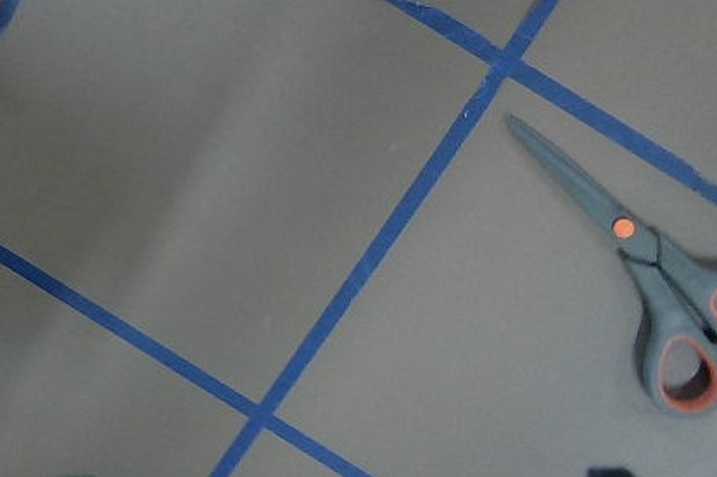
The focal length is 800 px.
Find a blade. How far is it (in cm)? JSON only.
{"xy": [596, 203], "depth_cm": 40.9}
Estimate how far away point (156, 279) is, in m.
0.456
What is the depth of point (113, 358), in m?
0.472
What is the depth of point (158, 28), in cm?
42.3
